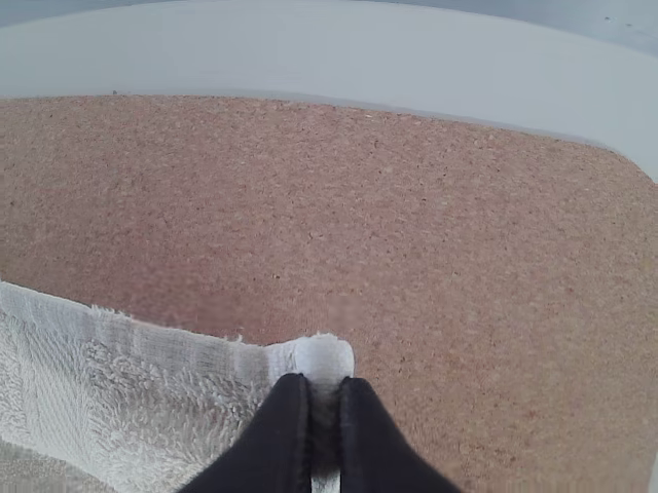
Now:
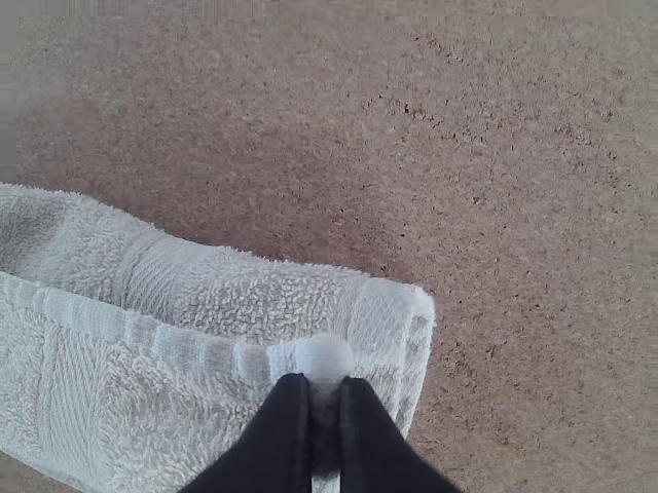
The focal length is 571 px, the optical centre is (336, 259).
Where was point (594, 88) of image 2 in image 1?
[500, 439]
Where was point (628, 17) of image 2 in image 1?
[555, 344]
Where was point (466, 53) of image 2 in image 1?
hidden
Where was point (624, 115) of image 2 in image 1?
[529, 460]
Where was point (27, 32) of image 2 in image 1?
out of view
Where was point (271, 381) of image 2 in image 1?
moved
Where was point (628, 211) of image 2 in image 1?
out of view
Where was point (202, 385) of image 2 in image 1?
moved
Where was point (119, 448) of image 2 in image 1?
moved
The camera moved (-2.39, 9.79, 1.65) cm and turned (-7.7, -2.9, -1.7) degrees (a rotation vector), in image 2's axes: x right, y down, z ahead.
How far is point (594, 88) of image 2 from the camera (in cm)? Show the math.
Same point in image 1: (500, 439)
Lens distortion: too large to triangulate
Depth ≈ 16.6 cm
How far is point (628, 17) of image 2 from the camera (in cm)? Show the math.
Same point in image 1: (555, 344)
Lens distortion: too large to triangulate
Depth ≈ 16.5 cm
